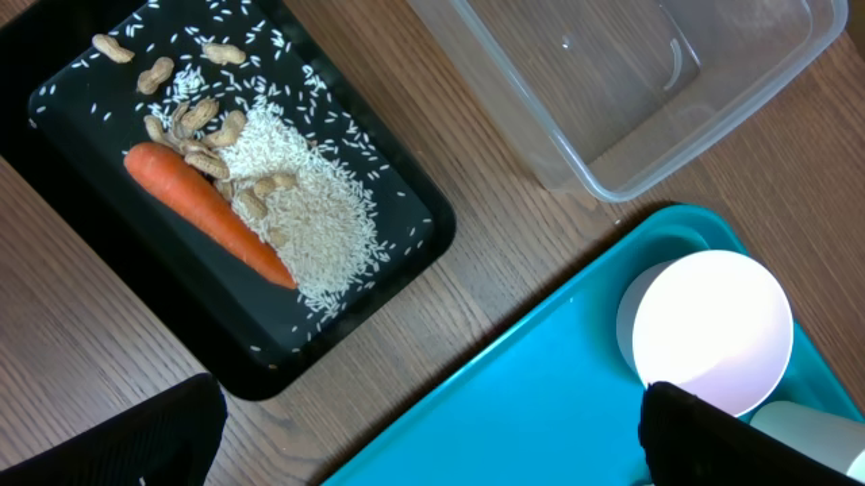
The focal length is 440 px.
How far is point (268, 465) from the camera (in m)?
0.323
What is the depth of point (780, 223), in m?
0.354
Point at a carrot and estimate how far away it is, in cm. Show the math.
Position in the image: (169, 180)
Edges: (134, 148), (295, 286)
Size in pixels = sqrt((295 - 134)**2 + (286 - 148)**2) = 212 px
True size ~ 13.3 cm
Distance = focal length * true size / size in pixels = 440 * 13.3 / 212 = 27.6 cm
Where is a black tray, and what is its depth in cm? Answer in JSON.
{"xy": [218, 317], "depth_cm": 31.0}
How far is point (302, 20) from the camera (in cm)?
30.8
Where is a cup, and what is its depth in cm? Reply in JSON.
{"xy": [704, 317], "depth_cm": 33.2}
